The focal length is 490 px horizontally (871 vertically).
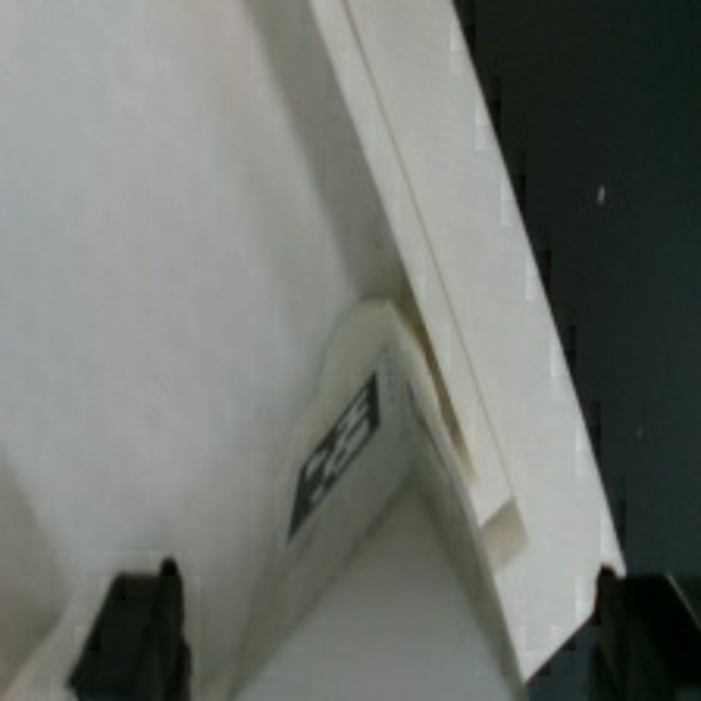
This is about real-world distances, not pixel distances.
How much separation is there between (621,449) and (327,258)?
9.7 cm

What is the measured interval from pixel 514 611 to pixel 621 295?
6.3 cm

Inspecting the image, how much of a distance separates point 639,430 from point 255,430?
11.9cm

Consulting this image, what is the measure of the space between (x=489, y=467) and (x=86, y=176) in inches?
4.72

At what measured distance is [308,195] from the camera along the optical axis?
14.2 cm

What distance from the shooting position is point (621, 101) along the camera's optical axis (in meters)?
0.142

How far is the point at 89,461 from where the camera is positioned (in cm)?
15.1

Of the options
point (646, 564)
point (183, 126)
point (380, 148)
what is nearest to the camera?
point (380, 148)

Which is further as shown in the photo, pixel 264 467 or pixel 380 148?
pixel 264 467

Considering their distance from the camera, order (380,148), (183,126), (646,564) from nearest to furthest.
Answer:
(380,148)
(183,126)
(646,564)

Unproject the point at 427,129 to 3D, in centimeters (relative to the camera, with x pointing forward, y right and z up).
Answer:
(11.4, 1.7, 2.8)

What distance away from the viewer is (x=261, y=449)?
151mm

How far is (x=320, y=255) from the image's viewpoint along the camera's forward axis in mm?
144

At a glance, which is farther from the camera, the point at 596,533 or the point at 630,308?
the point at 630,308

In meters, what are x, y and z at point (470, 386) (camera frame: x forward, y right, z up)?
(0.123, 0.029, -0.006)

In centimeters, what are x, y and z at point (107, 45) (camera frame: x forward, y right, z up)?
(13.6, -6.8, 4.6)

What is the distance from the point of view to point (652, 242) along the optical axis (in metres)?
0.147

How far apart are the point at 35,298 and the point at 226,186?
0.059 meters

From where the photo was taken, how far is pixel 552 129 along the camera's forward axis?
0.467ft

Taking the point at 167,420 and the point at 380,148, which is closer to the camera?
the point at 380,148

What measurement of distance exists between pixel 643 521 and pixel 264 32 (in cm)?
14.3

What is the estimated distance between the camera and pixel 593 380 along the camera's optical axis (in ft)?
0.498

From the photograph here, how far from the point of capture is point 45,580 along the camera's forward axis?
0.155 m
